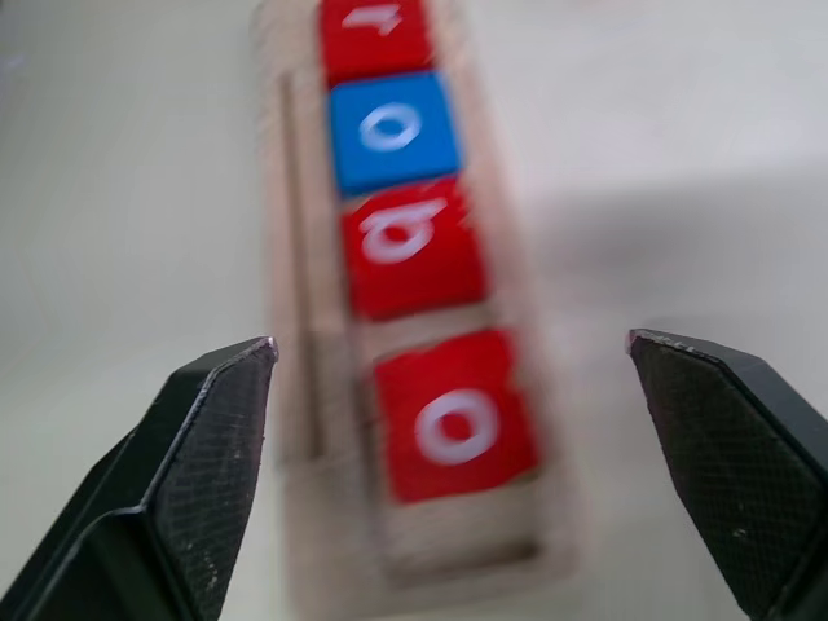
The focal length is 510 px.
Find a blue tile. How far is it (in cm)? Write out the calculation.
Position in the image: (392, 132)
Edges: (332, 143), (450, 116)
Apparent span = √((450 - 332)² + (143 - 116)²) = 121 px
Physical span ≈ 3.1 cm
Depth = focal length · physical span / apparent span = 510 · 3.1 / 121 = 13.1 cm
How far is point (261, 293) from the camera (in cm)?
12.6
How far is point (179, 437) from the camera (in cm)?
6.2
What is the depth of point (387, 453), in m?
0.103
